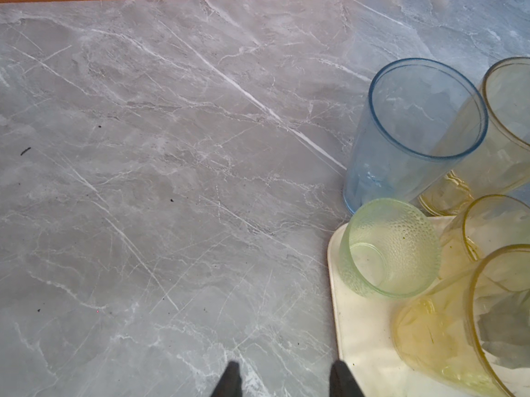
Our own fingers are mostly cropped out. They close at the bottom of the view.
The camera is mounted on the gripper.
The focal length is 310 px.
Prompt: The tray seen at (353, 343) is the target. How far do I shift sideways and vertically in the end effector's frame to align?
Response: right 6.3 cm and down 14.5 cm

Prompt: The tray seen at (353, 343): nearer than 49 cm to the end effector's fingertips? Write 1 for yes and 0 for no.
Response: 1

